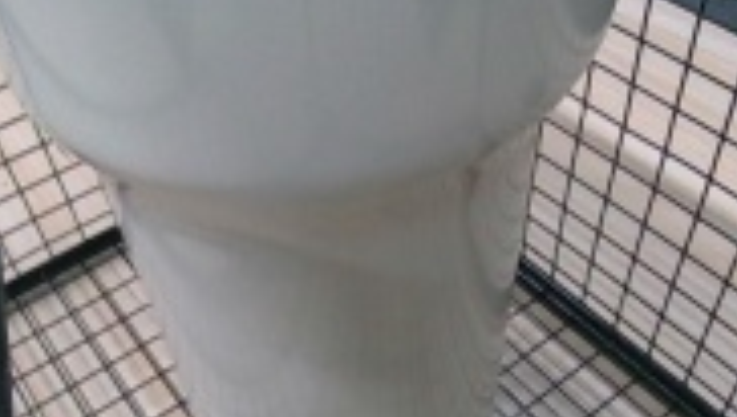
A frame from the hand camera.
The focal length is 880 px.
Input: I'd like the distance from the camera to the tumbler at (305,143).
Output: roughly 0.104 m
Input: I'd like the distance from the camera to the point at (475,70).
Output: roughly 0.104 m
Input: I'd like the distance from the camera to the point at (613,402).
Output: roughly 0.260 m
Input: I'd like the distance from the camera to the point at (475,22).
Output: roughly 0.100 m
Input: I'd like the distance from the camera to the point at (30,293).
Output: roughly 0.294 m
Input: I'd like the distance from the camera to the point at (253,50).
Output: roughly 0.095 m
